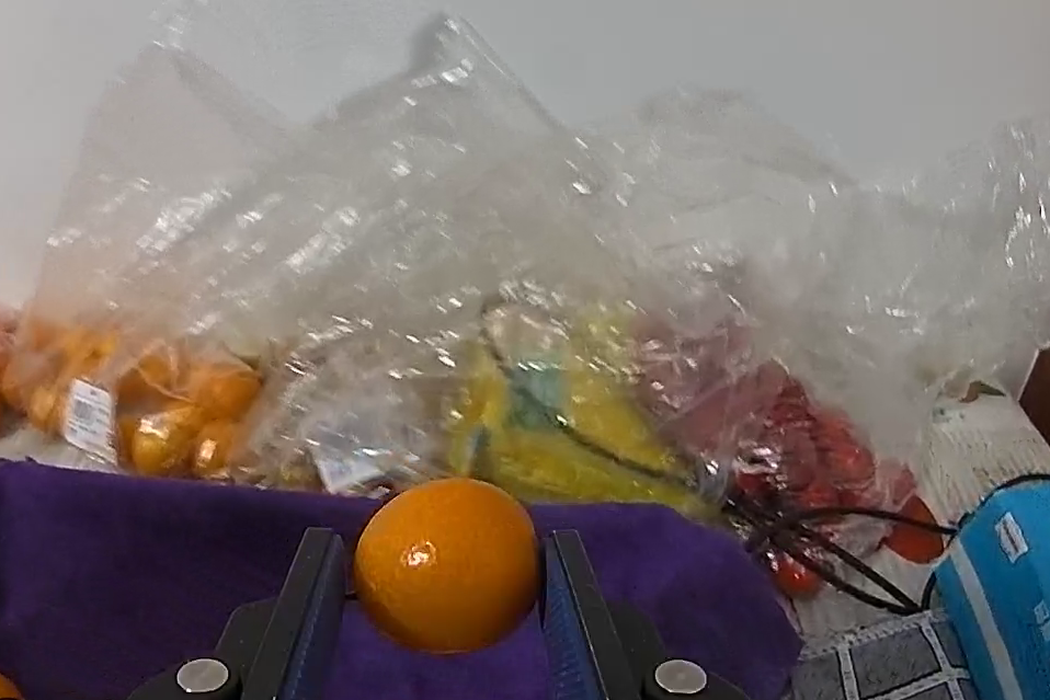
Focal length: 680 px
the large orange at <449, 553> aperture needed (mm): 31
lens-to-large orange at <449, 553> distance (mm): 107
